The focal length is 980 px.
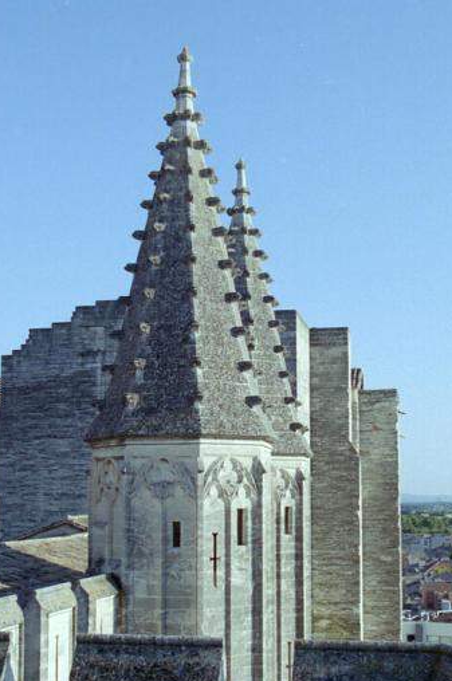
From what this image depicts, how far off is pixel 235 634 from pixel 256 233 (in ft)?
37.9

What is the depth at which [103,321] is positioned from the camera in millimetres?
27296

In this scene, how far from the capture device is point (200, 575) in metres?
14.8

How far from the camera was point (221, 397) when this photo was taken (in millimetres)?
15744

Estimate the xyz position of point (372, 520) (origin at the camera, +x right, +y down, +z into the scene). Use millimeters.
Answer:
(4406, 5428, 29300)

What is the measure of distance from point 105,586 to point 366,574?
15714 millimetres

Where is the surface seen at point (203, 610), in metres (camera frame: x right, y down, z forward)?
(-0.35, 4.11, 14.73)

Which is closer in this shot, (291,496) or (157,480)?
(157,480)

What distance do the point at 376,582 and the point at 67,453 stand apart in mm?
9795

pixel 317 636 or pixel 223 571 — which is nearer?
pixel 223 571

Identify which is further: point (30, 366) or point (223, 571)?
point (30, 366)

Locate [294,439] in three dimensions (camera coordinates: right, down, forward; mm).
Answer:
(1398, 2014, 20018)

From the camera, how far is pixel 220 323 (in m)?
16.6

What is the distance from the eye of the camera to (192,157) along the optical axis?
17976 millimetres

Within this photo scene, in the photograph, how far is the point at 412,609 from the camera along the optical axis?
69.6 m

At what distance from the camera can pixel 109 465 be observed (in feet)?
51.5

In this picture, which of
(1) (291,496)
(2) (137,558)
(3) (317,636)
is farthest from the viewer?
(3) (317,636)

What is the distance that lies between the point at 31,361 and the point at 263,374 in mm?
9206

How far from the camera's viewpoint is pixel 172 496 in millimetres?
15052

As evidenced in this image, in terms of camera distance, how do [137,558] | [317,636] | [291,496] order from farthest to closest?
[317,636]
[291,496]
[137,558]

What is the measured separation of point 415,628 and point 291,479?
24.7 m

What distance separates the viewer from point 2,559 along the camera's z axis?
16.5 meters

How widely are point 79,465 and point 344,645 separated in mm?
19842
